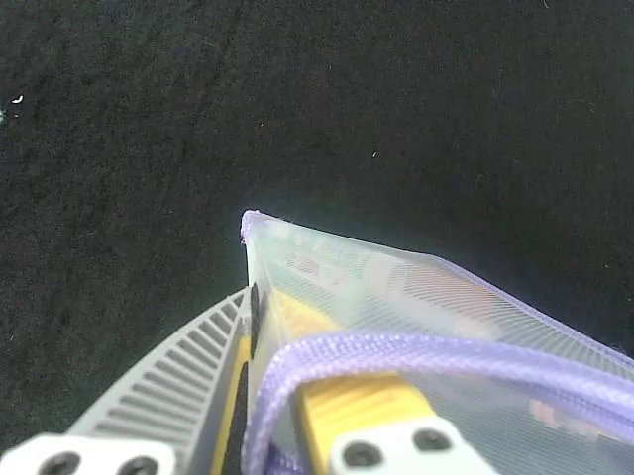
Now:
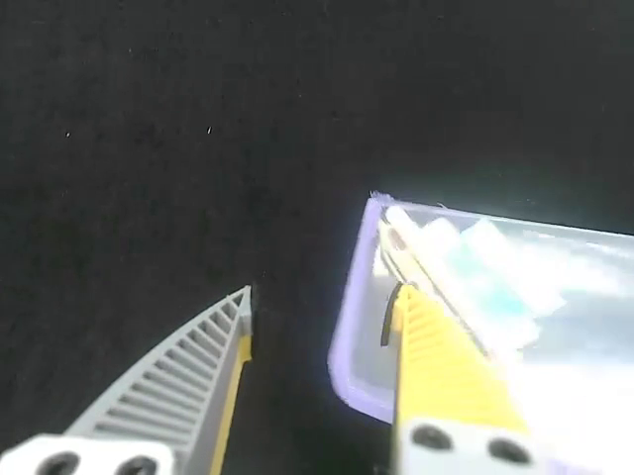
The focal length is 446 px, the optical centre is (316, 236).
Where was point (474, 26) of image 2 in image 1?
out of view
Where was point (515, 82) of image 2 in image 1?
out of view
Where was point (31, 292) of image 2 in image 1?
[208, 205]
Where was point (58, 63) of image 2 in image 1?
out of view
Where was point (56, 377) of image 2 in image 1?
[212, 288]
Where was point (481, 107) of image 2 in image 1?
out of view
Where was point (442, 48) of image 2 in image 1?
out of view
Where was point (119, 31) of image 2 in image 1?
out of view
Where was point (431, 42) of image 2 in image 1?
out of view
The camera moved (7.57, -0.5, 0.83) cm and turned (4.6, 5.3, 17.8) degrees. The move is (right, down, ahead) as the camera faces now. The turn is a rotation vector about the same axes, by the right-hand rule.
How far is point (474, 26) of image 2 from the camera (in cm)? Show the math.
Same point in image 1: out of view, so can't triangulate
Estimated depth ≈ 35.0 cm
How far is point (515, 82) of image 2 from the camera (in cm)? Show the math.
Same point in image 1: out of view, so can't triangulate
Estimated depth ≈ 34.0 cm
